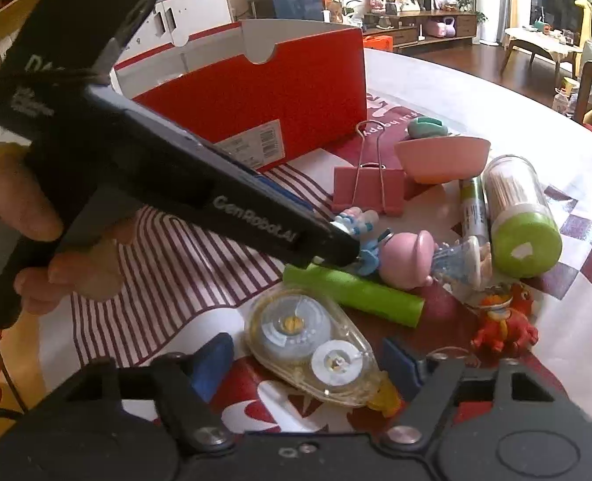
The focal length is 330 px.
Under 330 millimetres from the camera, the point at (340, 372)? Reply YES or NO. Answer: YES
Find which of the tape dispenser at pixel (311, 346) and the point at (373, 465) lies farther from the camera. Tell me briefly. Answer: The tape dispenser at pixel (311, 346), by depth.
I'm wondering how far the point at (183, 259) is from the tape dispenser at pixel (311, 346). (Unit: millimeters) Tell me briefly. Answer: Roughly 120 millimetres.
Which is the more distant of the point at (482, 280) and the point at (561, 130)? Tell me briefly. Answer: The point at (561, 130).
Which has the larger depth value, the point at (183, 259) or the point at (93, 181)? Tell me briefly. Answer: Probably the point at (183, 259).
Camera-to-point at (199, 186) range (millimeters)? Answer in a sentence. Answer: The camera is 91 millimetres from the point at (199, 186).
